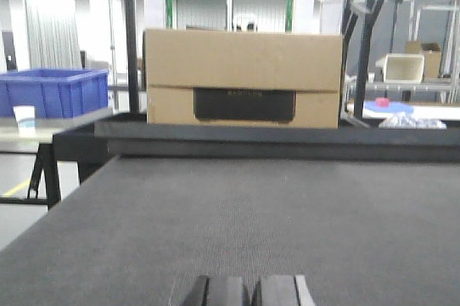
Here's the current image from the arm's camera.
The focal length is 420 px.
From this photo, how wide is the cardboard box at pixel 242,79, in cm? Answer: About 21.1cm across.
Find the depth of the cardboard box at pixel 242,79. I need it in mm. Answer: The camera is 956mm from the cardboard box at pixel 242,79.
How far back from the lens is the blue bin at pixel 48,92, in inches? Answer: Roughly 57.1in from the viewpoint.
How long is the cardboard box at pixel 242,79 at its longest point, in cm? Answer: About 45.2cm.
